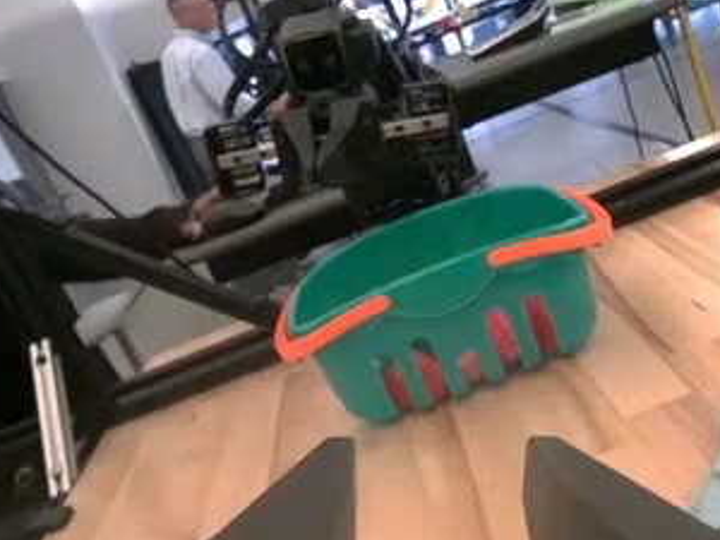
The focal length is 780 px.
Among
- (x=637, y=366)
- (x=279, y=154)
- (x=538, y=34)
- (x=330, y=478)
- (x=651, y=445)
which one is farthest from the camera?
(x=538, y=34)

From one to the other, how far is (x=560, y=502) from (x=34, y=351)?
71.2 centimetres

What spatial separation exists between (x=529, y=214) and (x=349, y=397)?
207 mm

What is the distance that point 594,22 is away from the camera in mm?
979

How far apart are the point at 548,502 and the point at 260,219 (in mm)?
1065

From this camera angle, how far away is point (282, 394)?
67.5cm

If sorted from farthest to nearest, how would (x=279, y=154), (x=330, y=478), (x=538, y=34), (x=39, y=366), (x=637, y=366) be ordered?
(x=538, y=34), (x=39, y=366), (x=279, y=154), (x=637, y=366), (x=330, y=478)

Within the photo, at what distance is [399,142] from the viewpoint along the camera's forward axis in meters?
0.596

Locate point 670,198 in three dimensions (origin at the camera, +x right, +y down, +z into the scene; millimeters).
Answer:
(292, -67, 728)

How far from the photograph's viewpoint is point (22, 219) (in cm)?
70.7

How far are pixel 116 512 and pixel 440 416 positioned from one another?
0.262m

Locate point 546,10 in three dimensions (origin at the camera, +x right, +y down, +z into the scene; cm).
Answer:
(25.4, -35.1, 107.7)

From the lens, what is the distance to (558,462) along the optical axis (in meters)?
0.093

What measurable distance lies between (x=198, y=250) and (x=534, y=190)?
61.5 centimetres

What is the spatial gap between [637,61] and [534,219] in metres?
0.513

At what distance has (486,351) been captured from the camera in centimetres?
51.8

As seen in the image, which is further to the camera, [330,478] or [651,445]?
[651,445]

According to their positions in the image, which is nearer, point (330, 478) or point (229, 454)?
point (330, 478)

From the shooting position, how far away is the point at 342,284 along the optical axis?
0.624 m

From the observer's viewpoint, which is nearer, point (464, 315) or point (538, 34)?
point (464, 315)

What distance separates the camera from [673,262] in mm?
607

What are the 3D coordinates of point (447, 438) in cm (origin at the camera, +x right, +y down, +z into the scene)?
(5.7, 10.9, 49.6)

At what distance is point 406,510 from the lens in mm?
440
